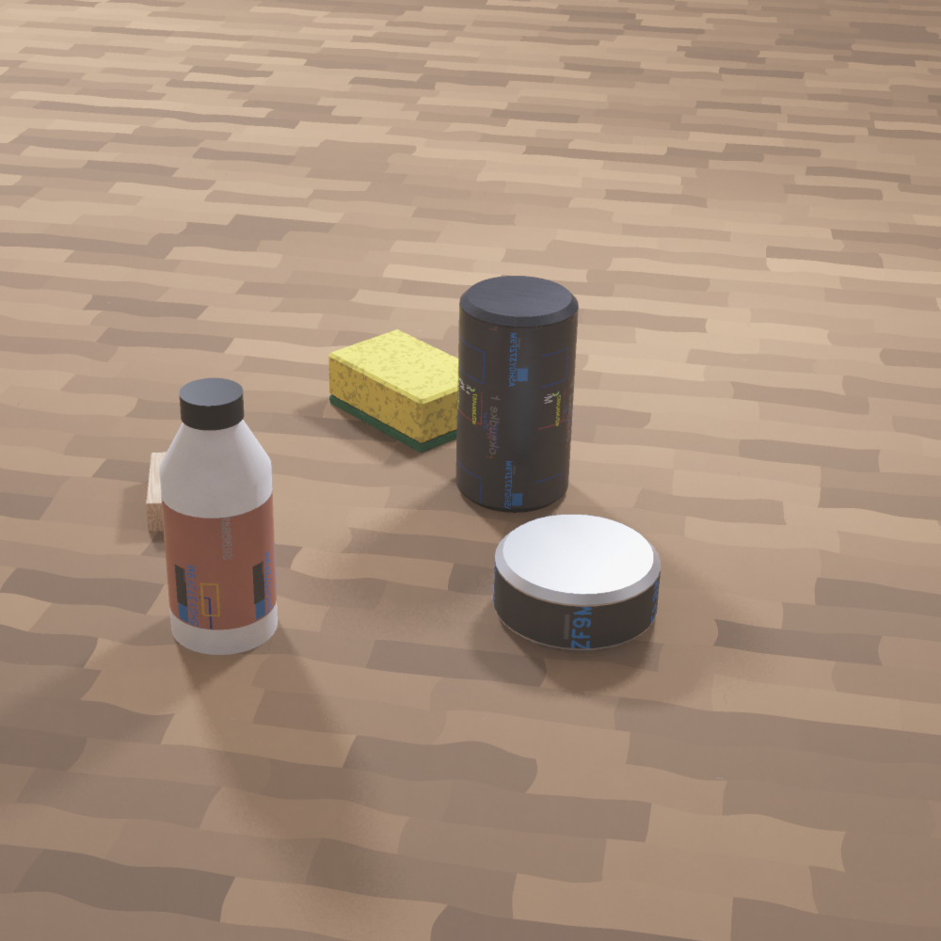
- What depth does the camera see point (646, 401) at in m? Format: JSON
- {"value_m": 1.101}
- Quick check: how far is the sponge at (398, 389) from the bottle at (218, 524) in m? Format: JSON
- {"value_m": 0.247}
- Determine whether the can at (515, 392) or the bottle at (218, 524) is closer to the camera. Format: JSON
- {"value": "bottle"}
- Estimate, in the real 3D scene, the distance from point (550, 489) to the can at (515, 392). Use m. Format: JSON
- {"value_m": 0.069}
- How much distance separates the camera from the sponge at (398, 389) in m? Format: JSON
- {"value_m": 1.029}
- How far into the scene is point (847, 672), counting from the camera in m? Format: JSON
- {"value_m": 0.841}
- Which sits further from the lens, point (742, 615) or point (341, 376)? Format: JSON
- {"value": "point (341, 376)"}
